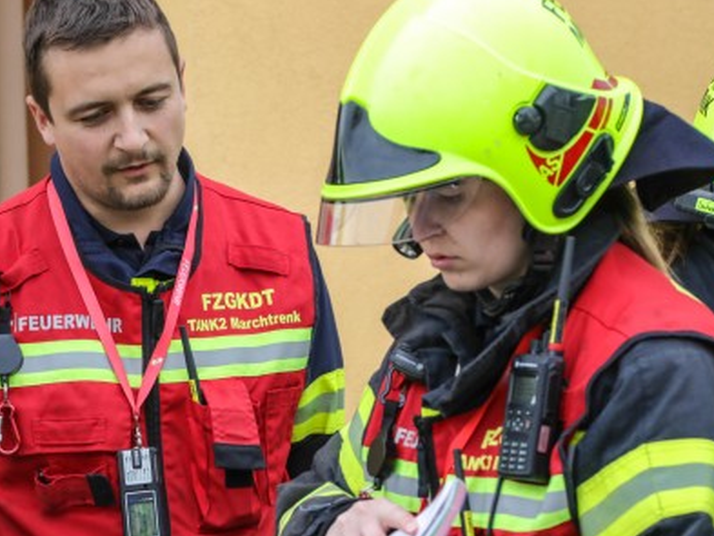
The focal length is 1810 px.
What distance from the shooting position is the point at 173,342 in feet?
11.7

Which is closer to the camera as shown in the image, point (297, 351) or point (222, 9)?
point (297, 351)

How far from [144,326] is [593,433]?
4.81ft

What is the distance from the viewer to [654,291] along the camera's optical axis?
2.43 meters

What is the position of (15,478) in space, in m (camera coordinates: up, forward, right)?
(-0.41, 3.50, -0.67)

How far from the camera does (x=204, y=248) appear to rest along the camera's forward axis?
12.2ft

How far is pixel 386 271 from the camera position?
21.1ft

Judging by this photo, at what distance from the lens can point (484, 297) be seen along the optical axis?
263cm

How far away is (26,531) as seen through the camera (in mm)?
3467

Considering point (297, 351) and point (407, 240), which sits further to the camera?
point (297, 351)

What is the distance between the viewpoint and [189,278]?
12.0ft

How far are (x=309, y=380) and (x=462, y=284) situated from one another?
1.35 m

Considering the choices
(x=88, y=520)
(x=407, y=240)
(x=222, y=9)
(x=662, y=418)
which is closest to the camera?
(x=662, y=418)

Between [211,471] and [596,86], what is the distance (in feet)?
4.41

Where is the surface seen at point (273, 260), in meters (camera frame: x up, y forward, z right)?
(0.02, 3.78, -0.17)

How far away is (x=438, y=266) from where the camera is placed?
2.51m

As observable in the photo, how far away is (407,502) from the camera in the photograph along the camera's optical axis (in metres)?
2.58

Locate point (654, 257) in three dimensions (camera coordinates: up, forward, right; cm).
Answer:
(1, 256, 42)

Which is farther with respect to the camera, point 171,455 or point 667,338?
point 171,455

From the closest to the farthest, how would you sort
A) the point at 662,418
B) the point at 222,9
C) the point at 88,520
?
the point at 662,418, the point at 88,520, the point at 222,9

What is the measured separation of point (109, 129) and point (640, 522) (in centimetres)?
170

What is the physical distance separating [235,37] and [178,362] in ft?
9.33

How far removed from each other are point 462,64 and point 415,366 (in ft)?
1.47
